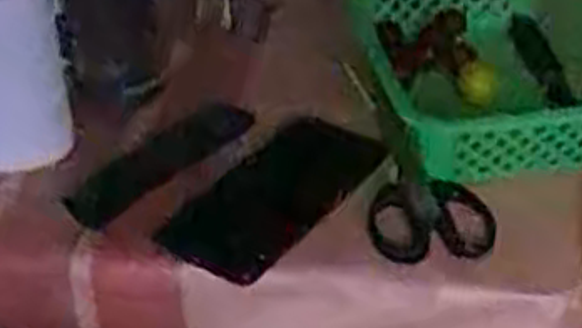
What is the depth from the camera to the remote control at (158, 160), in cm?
79.7
